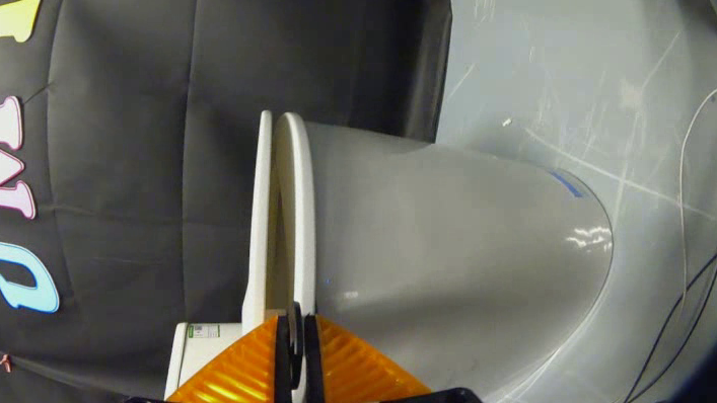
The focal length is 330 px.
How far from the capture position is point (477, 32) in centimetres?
57.5

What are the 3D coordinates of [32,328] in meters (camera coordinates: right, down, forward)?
(-1.082, 0.561, 0.642)

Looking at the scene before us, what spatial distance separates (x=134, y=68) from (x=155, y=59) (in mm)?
52

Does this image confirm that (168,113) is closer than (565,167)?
No

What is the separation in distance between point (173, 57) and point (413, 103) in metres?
0.539

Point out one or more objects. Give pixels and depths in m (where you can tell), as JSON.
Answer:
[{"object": "small white box", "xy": [205, 345]}, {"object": "white toilet", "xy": [446, 249]}, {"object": "pale glossy floor", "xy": [599, 57]}, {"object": "seat ring", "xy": [295, 210]}, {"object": "black cloth wall", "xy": [162, 107], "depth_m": 0.571}]

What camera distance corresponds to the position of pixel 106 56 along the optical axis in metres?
0.479

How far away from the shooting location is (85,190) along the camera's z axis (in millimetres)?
575

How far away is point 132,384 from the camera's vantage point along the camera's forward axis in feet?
2.783

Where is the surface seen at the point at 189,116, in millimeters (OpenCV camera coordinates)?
(-344, -200, 598)

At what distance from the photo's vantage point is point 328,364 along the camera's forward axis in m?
0.100

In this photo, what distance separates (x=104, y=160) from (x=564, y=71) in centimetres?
89.9

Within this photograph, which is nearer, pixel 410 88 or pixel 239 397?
pixel 239 397

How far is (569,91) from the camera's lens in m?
0.396

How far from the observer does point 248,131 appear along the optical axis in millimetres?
652

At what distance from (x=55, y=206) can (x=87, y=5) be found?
564 millimetres

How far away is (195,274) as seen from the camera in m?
0.746

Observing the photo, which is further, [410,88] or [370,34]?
[410,88]
